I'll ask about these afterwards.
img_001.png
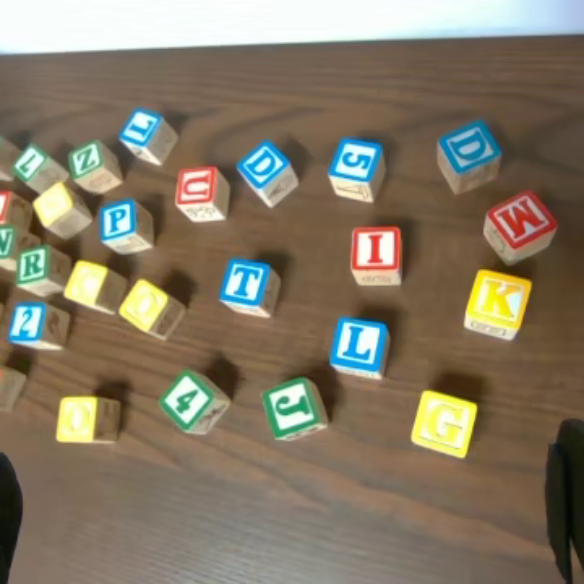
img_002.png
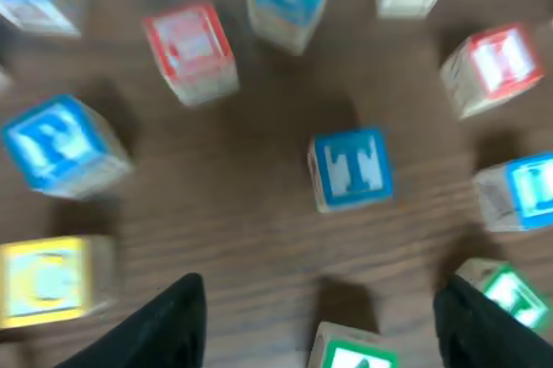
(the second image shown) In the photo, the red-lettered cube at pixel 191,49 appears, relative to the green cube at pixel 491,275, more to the left.
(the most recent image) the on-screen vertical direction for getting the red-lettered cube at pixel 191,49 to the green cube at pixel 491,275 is down
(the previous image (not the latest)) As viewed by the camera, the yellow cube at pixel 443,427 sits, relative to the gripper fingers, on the right.
